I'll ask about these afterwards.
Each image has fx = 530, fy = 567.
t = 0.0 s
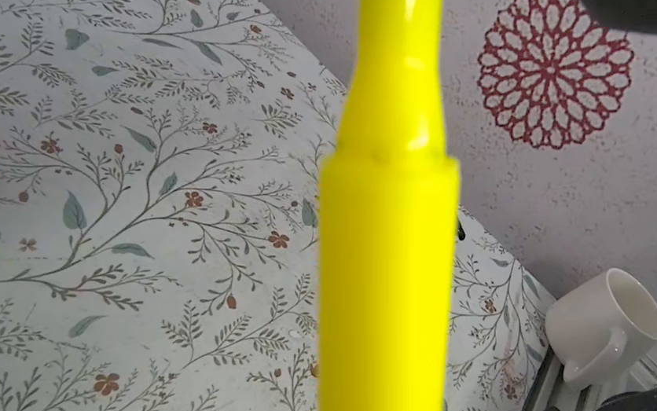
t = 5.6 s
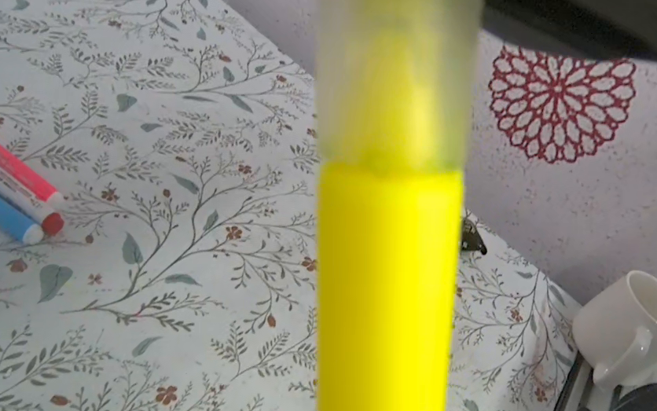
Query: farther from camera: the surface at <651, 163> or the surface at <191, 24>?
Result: The surface at <191, 24> lies farther out.
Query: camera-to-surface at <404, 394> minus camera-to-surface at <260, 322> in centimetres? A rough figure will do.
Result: Looks like -38cm.
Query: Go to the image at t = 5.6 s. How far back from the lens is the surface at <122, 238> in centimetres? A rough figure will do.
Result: 44cm or so.
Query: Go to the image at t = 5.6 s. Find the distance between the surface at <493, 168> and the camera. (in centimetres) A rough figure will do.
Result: The camera is 69cm from the surface at <493, 168>.
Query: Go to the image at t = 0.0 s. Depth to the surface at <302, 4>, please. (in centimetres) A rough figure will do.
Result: I'd say 75cm.
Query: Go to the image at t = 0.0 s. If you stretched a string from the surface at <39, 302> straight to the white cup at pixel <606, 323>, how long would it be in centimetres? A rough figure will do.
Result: It's about 47cm.
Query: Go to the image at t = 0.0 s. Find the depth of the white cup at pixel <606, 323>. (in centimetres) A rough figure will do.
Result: 48cm, roughly.
